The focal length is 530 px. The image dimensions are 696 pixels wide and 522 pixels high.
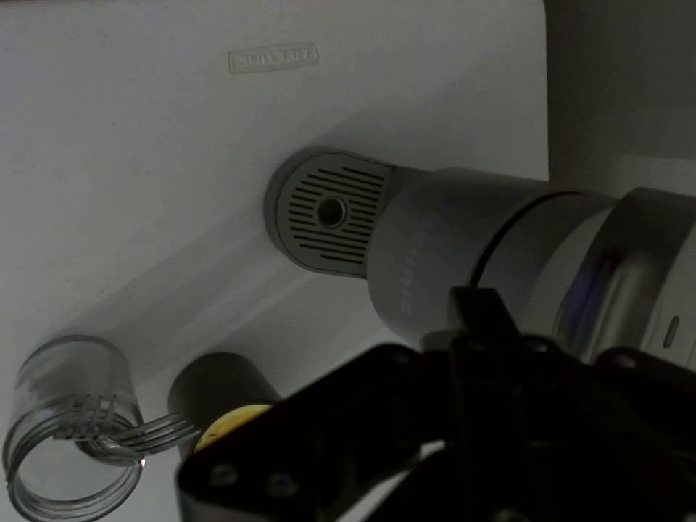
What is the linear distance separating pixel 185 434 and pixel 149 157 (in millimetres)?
223

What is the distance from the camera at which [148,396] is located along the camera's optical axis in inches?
18.39

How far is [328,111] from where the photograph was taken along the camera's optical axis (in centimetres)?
47.3

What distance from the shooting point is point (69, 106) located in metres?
0.391

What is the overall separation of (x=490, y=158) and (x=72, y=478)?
45.9 centimetres

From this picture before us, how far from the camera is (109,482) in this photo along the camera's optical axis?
341mm

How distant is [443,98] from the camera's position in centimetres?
51.9

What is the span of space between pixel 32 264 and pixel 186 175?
0.417ft

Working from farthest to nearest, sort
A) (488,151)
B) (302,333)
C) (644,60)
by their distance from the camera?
(644,60) > (488,151) > (302,333)

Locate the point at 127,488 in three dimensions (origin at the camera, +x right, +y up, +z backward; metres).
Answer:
(-0.135, -0.140, -0.336)

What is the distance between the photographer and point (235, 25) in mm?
424

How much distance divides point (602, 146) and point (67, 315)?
698mm

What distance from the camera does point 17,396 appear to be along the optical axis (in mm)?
372

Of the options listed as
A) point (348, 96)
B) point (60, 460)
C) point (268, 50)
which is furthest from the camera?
point (348, 96)

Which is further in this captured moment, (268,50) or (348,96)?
(348,96)

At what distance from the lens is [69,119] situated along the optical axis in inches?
15.47

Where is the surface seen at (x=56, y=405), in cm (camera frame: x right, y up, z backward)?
(-17.1, -8.6, -32.7)

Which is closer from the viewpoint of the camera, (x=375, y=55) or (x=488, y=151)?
(x=375, y=55)

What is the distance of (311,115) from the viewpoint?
467mm

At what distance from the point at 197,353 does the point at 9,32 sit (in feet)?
0.890

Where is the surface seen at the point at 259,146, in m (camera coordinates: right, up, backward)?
(-0.074, 0.096, -0.455)

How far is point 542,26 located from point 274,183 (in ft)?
1.102

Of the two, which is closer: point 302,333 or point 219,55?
point 219,55
